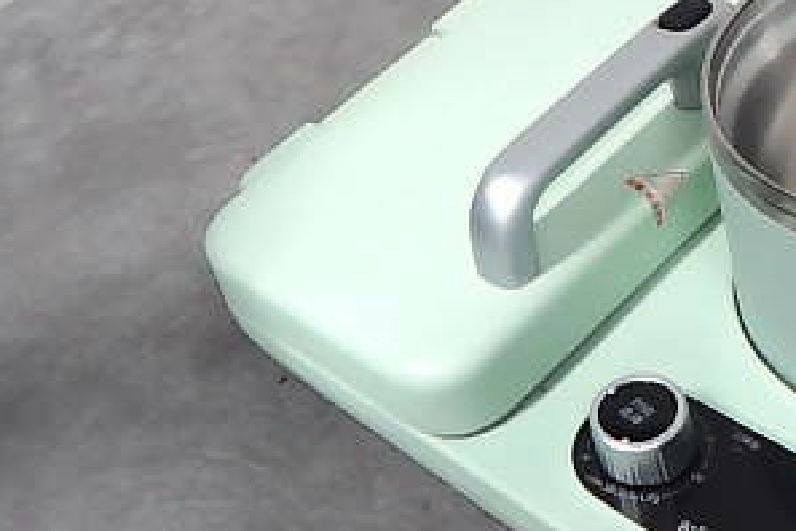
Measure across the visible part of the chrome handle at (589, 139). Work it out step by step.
Actual span ≈ 13.3 cm
Opposite edges: (474, 257), (724, 3)
Span in pixels = sqrt((724 - 474)^2 + (257 - 3)^2) = 356 px
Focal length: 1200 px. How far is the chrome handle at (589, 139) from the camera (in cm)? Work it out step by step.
Depth = focal length * actual span / span in pixels = 1200 * 13.3 / 356 = 44.8 cm
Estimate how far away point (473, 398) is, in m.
0.42
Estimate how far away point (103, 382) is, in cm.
58.8
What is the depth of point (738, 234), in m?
0.39
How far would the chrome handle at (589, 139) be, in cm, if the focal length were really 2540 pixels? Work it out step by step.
Depth = focal length * actual span / span in pixels = 2540 * 13.3 / 356 = 94.9 cm
